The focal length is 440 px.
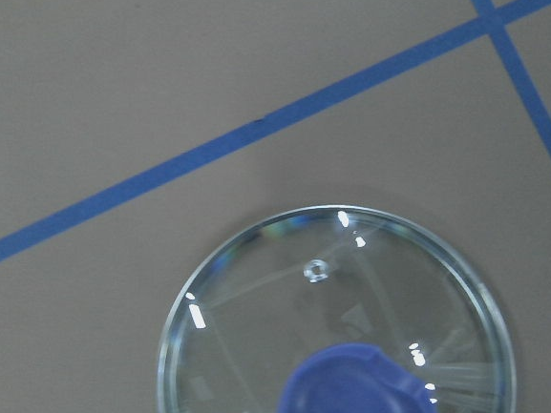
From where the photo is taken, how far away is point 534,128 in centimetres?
23.1

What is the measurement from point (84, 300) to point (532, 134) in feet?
0.808

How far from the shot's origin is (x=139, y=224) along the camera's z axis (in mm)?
226

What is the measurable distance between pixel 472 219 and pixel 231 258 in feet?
0.414

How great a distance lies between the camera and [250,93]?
0.230 meters

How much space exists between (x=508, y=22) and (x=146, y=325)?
9.69 inches

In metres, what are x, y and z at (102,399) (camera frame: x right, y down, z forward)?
(-0.086, 0.096, 0.221)

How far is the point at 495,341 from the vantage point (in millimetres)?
225

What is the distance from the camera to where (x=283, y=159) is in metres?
0.228

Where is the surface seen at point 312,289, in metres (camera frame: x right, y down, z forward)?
(0.019, 0.043, 0.225)

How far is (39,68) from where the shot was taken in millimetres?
228

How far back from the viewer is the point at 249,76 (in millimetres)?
230

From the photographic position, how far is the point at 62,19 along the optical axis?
23.0 cm

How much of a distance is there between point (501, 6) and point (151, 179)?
0.674ft

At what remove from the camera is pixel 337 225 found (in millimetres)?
226

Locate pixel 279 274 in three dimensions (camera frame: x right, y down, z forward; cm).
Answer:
(0.2, 3.5, 22.5)

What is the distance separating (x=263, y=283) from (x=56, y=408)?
4.72 inches

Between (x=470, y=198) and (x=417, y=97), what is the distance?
0.060m
